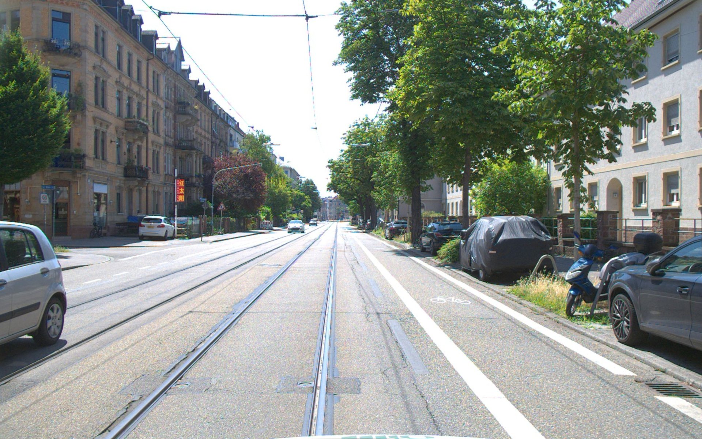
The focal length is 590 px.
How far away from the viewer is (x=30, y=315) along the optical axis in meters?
6.55

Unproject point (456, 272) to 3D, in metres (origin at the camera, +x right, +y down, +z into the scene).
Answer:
(3.19, 1.71, 18.82)

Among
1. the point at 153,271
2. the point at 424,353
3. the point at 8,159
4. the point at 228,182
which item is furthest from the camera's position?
the point at 228,182

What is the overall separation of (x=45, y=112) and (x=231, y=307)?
18.9 m

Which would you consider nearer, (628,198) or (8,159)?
(8,159)

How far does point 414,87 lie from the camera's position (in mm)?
22416

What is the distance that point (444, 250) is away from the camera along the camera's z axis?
2303cm

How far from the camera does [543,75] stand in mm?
13315

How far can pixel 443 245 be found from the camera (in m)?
23.2

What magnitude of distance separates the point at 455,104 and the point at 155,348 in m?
15.8

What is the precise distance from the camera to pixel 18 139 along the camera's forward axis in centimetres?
2448

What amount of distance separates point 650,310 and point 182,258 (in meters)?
19.3

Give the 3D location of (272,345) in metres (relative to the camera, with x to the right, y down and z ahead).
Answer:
(-1.03, 1.51, 7.22)

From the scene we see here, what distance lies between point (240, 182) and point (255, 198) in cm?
247

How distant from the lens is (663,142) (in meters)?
26.9

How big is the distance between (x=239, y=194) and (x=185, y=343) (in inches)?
2378

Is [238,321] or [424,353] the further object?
[238,321]

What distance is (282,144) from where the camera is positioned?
57.9 meters

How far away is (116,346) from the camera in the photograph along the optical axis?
711cm

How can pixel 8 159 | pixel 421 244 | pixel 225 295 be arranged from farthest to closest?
pixel 421 244 → pixel 8 159 → pixel 225 295

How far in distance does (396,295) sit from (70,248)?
21.6ft

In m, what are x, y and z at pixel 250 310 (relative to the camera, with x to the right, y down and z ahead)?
(-1.82, 1.53, 10.09)
